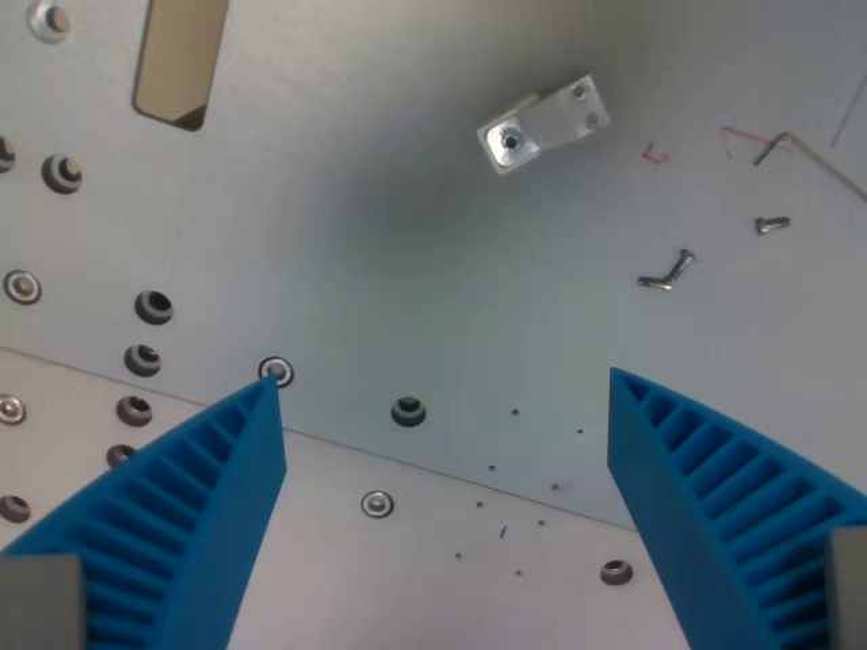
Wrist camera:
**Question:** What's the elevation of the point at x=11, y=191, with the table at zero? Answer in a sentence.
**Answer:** Its height is 0.0 cm.

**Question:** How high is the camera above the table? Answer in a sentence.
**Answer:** It's 36.9 cm up.

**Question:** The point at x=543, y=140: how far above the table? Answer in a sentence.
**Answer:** It's 2.5 cm up.

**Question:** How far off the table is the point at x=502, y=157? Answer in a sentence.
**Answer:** Its height is 2.0 cm.

